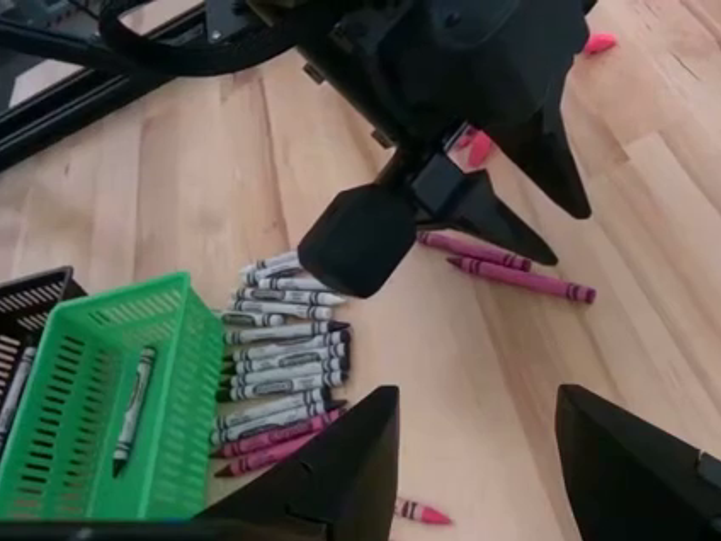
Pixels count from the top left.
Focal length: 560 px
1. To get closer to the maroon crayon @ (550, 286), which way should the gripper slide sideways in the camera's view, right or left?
right
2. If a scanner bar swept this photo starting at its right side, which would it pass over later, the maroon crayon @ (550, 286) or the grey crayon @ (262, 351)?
the grey crayon
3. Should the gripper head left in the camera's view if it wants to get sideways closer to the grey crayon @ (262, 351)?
yes
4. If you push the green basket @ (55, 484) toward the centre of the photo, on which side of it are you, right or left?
left
